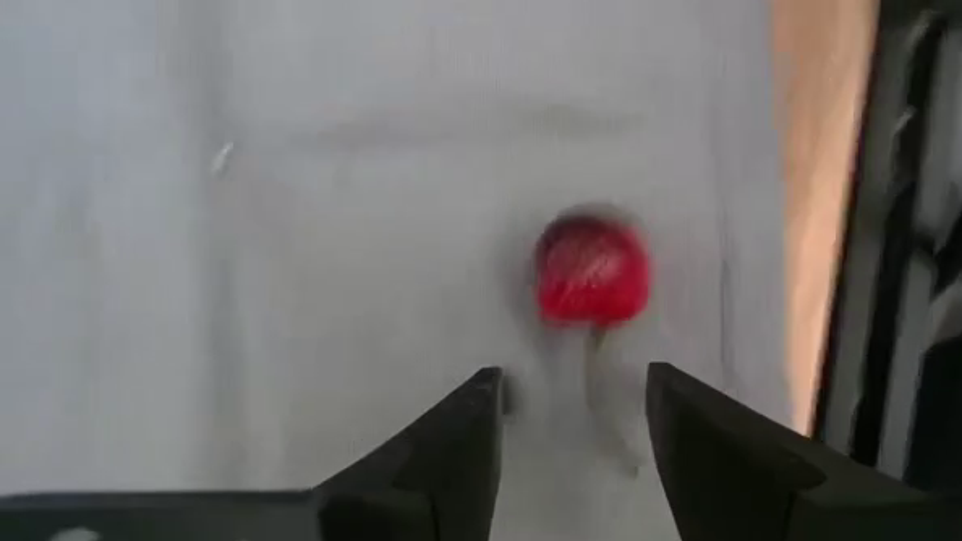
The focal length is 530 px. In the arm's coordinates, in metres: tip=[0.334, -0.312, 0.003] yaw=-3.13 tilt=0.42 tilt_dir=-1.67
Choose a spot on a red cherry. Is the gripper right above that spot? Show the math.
Red cherry: at (591, 256)
Going straight down, the gripper lands at: (567, 384)
Gap right in the image ≈ 0.003 m
Gap up in the image ≈ 0.027 m
Image right, in the arm's axes = (cos(yaw), sin(yaw)) = (cos(-3.13), sin(-3.13)) = (-1.000, -0.012)
Image up, in the arm's axes = (-sin(yaw), cos(yaw)) = (0.012, -1.000)
Move = gap right * image right + gap up * image up = 0.003 * (-1.000, -0.012) + 0.027 * (0.012, -1.000) = (-0.003, -0.027) m
Target = tip + move = (0.334, -0.312) + (-0.003, -0.027) = (0.331, -0.339) m
Length of the move = sqrt((-0.003)^2 + (-0.027)^2) = 0.027 m
Lined up (within 0.02 m)? 0.027 >= 0.02, so no
